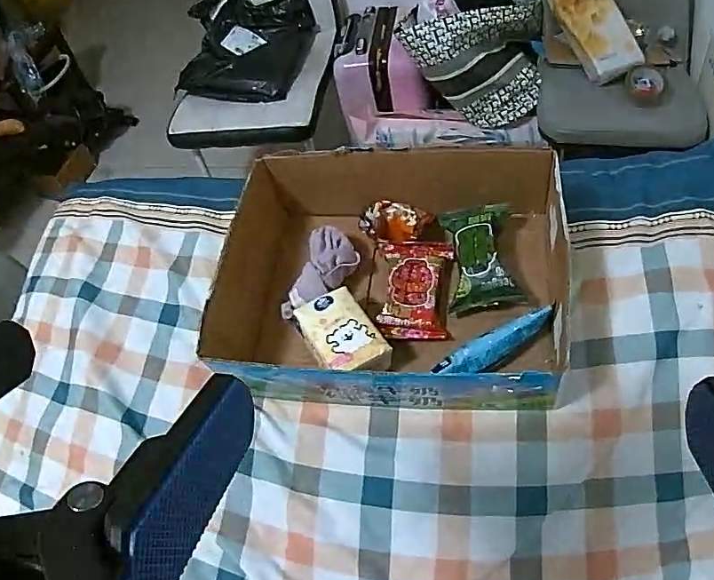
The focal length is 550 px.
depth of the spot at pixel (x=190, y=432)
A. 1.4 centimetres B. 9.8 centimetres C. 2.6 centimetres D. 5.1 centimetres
B. 9.8 centimetres
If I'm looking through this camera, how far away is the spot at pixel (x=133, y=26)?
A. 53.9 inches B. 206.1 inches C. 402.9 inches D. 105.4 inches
D. 105.4 inches
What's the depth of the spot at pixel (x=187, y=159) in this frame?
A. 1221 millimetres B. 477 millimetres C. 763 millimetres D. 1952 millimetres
D. 1952 millimetres
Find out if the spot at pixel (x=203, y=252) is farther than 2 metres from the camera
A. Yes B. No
B. No
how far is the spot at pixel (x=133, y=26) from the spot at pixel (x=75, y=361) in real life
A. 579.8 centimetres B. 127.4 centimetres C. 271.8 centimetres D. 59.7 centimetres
C. 271.8 centimetres
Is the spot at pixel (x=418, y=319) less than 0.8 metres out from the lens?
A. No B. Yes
B. Yes
